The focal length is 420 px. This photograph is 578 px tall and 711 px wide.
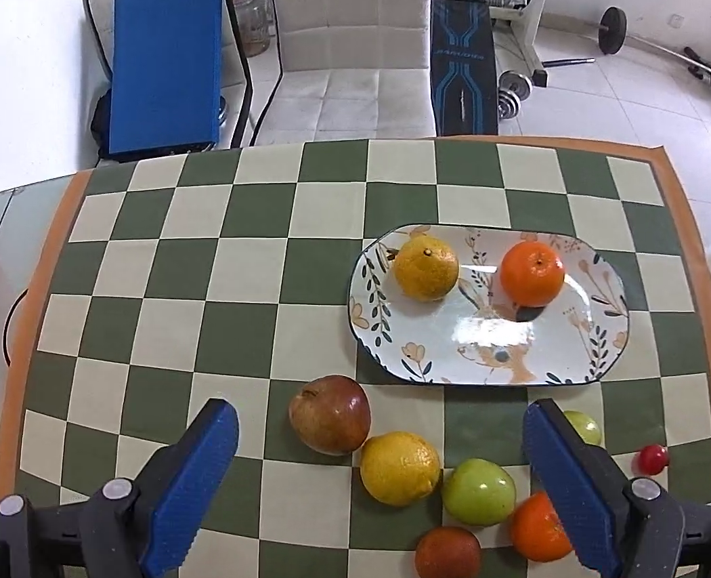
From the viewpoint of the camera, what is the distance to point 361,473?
0.30m

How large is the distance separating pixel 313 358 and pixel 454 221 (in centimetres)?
20.3

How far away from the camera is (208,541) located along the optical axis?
0.31 m

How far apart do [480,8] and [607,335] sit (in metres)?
1.75

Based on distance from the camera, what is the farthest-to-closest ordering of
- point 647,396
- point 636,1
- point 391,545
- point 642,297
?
point 636,1
point 642,297
point 647,396
point 391,545

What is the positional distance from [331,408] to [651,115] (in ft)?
6.81

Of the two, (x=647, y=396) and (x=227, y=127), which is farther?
(x=227, y=127)

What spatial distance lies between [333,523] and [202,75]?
911 millimetres

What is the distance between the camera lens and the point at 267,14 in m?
1.69

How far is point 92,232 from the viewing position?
0.46 meters

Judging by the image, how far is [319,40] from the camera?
929 mm

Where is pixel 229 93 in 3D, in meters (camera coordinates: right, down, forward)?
(-0.342, -0.517, 0.986)

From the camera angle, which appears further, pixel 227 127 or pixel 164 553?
pixel 227 127

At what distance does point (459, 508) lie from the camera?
27.6cm

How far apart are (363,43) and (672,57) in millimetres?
2265

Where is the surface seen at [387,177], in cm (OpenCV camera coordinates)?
(3.6, -12.6, 45.8)

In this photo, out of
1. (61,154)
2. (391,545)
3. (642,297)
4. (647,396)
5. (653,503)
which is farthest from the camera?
(61,154)

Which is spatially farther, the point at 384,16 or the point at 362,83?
the point at 362,83

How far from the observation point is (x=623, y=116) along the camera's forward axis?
1.48 metres

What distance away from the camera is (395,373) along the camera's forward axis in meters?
0.34

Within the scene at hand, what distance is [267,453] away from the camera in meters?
0.34

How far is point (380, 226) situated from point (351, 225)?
31mm

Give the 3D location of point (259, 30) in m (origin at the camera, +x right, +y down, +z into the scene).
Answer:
(-0.498, -1.293, 1.757)
